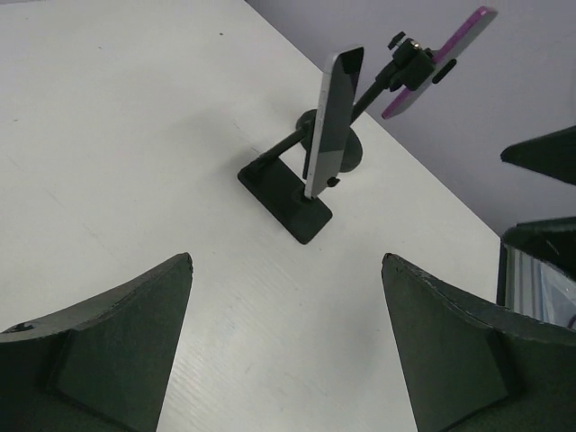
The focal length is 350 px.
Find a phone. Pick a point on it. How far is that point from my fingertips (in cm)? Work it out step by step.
Where the fingertips would meet: pixel (286, 262), depth: about 14.9 cm
Phone: pixel (343, 67), depth: about 29.9 cm
Forward = object depth - fingertip depth = 29.9 - 14.9 = 15.0 cm
Right of the fingertips: about 4.7 cm
Down from the fingertips: about -14.8 cm
Distance = sqrt(forward^2 + right^2 + down^2) = sqrt(15.0^2 + 4.7^2 + (-14.8)^2) = 21.6 cm
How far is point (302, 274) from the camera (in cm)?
37.8
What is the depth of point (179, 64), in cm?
45.5
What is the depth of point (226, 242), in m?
0.351
